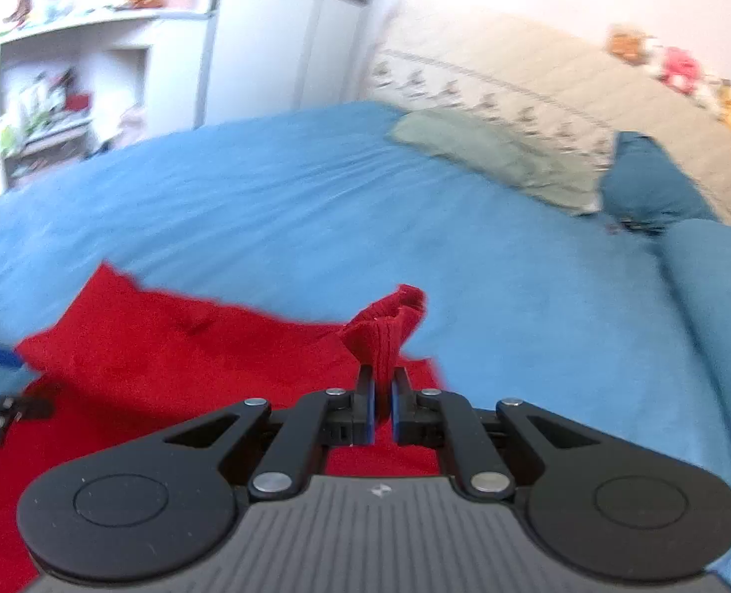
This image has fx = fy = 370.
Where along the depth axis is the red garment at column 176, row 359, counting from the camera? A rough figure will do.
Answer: About 12 in from the camera.
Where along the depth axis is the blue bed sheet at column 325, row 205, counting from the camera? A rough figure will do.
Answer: About 25 in from the camera.
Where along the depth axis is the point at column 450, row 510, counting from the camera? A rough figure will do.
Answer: About 2 in from the camera.
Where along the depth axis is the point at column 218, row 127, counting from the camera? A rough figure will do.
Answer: About 34 in from the camera.
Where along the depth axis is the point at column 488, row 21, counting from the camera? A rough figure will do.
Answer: About 42 in from the camera.
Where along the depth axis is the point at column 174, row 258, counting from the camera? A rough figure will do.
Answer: About 17 in from the camera.
